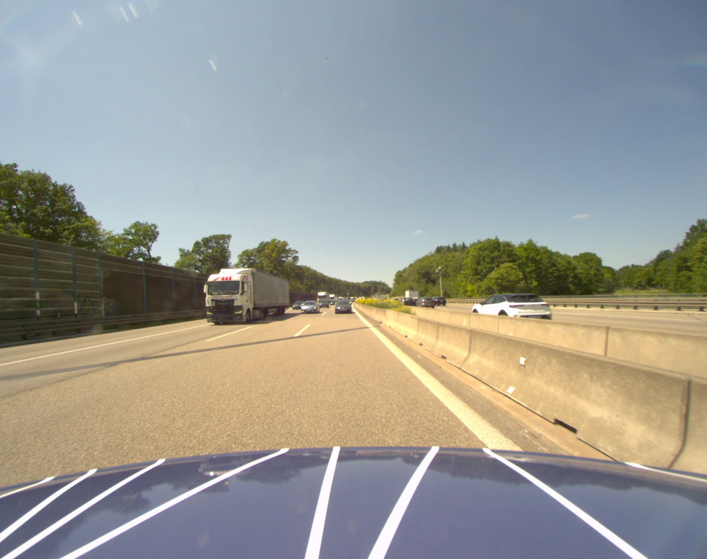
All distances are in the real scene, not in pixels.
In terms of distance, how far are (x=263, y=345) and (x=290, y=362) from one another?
3.33 metres

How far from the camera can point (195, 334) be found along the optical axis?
1442 cm

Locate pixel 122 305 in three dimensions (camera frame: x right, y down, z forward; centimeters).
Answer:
(-1604, 184, 1926)

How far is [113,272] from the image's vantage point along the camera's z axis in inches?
740

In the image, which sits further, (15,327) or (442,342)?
(15,327)

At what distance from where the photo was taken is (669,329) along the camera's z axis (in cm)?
1219

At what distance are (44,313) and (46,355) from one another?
7.07 meters

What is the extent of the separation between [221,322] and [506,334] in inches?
660

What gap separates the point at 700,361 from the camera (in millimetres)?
3900

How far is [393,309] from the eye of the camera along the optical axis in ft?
75.5

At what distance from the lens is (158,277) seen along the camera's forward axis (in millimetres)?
23542

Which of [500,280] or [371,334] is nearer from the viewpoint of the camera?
[371,334]

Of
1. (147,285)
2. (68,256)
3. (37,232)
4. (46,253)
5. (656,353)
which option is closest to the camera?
(656,353)

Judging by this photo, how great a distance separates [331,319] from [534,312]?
14.7m

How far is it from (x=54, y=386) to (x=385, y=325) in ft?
41.5

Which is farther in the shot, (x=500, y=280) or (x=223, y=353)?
(x=500, y=280)

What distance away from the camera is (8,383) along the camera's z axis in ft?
19.8

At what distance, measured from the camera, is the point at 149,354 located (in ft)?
30.2

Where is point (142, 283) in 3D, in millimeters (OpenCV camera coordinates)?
(-16214, 335, 21421)

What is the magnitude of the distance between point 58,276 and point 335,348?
16.4 metres

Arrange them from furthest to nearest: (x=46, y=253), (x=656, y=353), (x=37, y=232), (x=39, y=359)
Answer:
(x=37, y=232) → (x=46, y=253) → (x=39, y=359) → (x=656, y=353)

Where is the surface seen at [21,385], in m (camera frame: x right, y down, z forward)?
(-7.26, 2.30, 5.80)

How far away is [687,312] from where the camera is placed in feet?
61.8
